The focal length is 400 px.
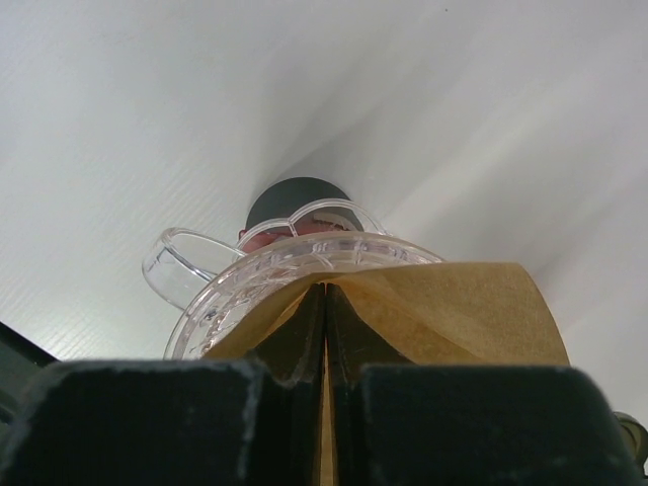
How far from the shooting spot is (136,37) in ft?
0.861

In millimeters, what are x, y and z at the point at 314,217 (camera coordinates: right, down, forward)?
(-10, -20, 283)

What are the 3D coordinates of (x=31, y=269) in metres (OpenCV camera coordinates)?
(-0.226, 0.019, 0.298)

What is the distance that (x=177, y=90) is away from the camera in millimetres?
275

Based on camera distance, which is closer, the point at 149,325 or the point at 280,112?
the point at 280,112

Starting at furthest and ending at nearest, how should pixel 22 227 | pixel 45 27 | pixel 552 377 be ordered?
pixel 22 227 > pixel 45 27 > pixel 552 377

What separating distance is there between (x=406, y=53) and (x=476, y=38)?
0.054m

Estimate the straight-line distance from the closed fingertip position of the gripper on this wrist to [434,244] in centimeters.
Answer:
20.4

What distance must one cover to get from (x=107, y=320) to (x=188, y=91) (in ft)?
0.627

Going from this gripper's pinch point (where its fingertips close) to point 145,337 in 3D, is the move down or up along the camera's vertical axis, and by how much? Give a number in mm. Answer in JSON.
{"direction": "down", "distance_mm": 59}

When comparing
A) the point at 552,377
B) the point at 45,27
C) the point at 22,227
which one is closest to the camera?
the point at 552,377

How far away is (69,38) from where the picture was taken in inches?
10.17

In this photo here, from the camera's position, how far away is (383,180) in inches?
12.23

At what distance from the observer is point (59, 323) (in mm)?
313

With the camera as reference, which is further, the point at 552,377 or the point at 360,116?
the point at 360,116

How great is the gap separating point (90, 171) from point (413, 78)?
9.65 inches

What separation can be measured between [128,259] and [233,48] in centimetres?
17.6

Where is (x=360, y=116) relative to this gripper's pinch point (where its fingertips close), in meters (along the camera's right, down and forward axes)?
(0.025, -0.113, 0.145)

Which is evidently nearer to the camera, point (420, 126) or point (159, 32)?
point (159, 32)

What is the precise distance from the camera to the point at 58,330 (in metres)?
0.315

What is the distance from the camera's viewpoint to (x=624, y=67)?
30.8 cm

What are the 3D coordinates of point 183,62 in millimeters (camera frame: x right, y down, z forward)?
(-100, -126, 270)

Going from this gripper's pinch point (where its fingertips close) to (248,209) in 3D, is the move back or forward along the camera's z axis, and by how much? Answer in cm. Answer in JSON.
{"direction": "forward", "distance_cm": 15.5}

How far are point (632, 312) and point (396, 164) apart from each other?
280mm

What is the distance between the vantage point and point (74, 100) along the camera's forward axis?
26.9cm

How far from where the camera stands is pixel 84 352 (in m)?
0.323

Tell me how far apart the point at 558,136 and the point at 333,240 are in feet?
0.907
